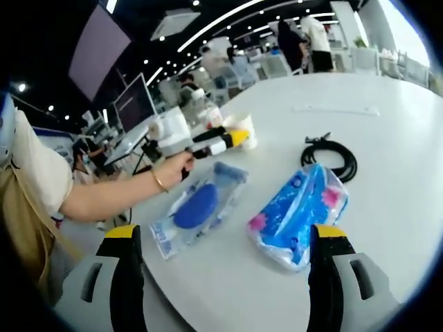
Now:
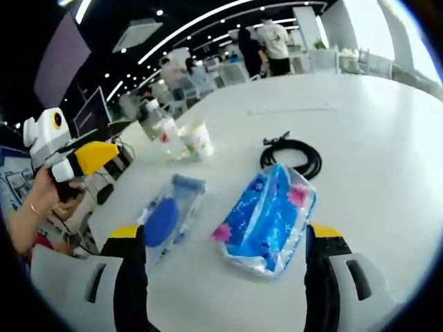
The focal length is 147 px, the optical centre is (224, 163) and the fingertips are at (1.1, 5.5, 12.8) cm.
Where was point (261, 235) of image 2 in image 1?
[293, 229]
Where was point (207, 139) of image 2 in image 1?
[251, 132]
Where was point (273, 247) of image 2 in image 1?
[301, 242]
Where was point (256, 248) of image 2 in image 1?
[287, 241]
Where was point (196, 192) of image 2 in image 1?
[237, 181]
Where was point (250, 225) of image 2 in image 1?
[285, 219]
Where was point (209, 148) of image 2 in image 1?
[253, 140]
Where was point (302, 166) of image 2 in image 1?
[339, 168]
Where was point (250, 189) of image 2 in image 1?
[289, 185]
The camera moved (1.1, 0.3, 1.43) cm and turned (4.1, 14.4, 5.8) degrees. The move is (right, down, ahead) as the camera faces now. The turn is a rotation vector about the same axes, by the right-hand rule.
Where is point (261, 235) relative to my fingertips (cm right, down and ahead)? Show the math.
In image 1: (293, 229)
Lens distortion: too large to triangulate
Estimated depth ≈ 14.5 cm
Right of the camera ≈ 4.1 cm
Down from the camera ≈ 8.0 cm
From the fingertips = (right, down, depth) - fingertips = (4.1, 8.0, 14.5) - (1.1, 5.5, 12.8) = (3.0, 2.5, 1.7) cm
Between the fingers? no
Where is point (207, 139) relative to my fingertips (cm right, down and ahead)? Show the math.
In image 1: (251, 132)
Lens distortion: small
With the camera's turn undone = (251, 132) rotated by (-4.1, -14.4, -5.8) degrees = (211, 143)
Disparity in x = 211 - 207 = 4 px, too small to triangulate
Estimated depth ≈ 32.6 cm
Right of the camera ≈ -3.9 cm
Down from the camera ≈ -5.4 cm
From the fingertips = (right, down, depth) - fingertips = (-3.9, -5.4, 32.6) - (1.1, 5.5, 12.8) = (-5.0, -10.9, 19.8) cm
Between the fingers? no
